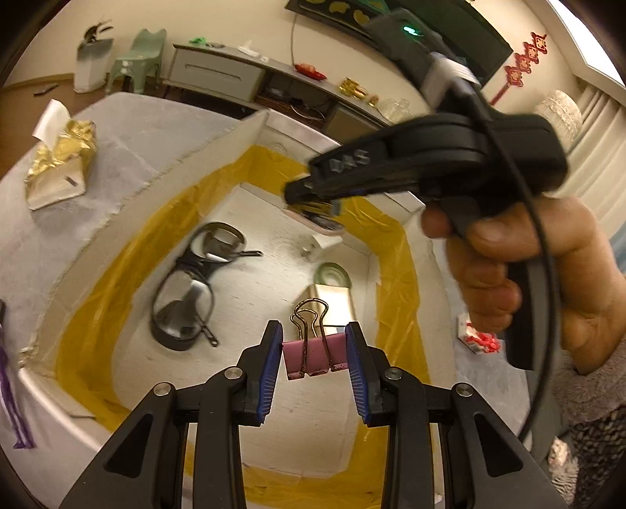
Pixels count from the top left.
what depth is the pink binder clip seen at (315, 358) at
about 11.3 centimetres
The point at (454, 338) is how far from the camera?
about 36.1 centimetres
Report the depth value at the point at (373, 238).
about 33.2 centimetres
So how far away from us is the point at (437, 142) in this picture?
about 6.9 centimetres
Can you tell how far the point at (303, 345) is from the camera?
about 11.4 centimetres
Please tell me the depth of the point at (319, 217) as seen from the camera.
about 18.8 centimetres
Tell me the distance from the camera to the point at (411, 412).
about 5.9 centimetres
